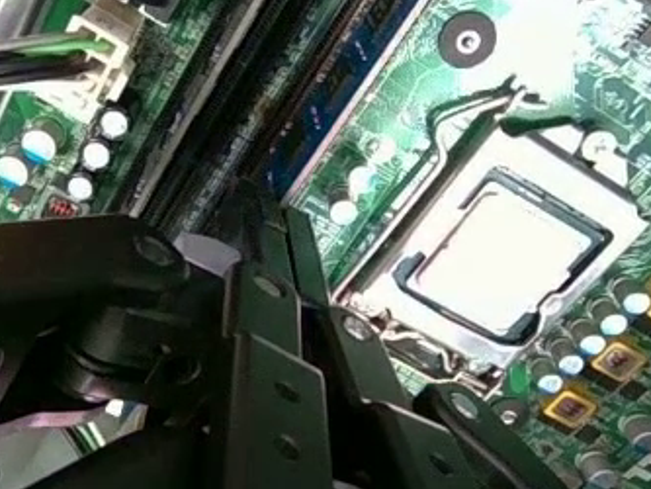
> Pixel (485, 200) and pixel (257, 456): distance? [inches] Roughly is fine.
5 inches.
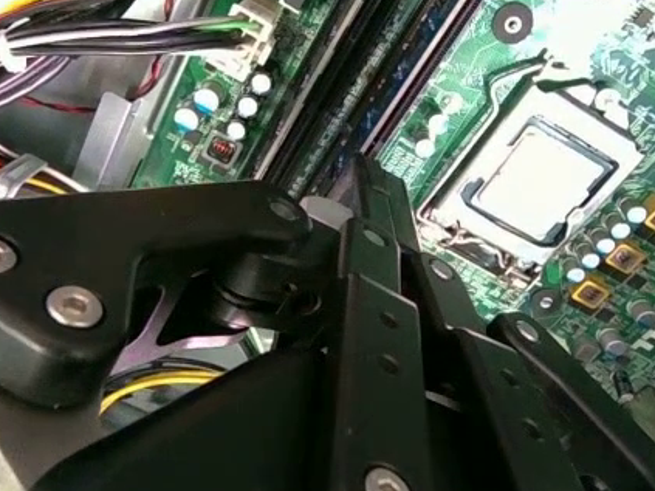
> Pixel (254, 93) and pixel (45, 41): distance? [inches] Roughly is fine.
3 inches.
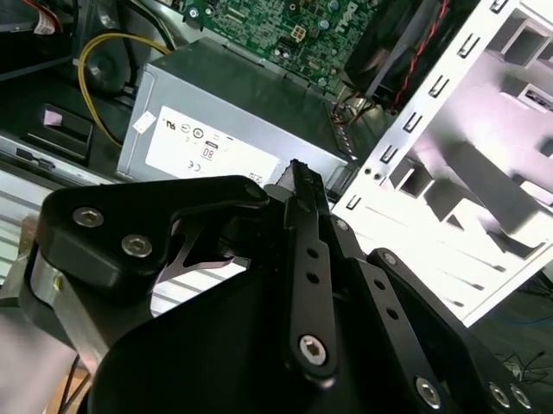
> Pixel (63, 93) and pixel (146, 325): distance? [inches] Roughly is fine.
13 inches.
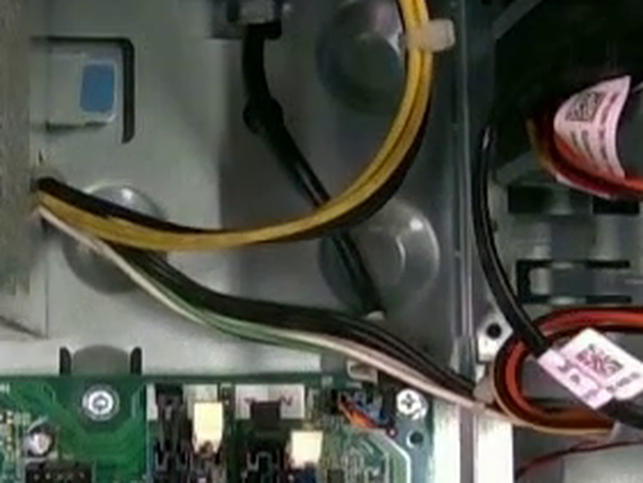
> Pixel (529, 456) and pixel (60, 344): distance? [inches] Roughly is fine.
5 inches.
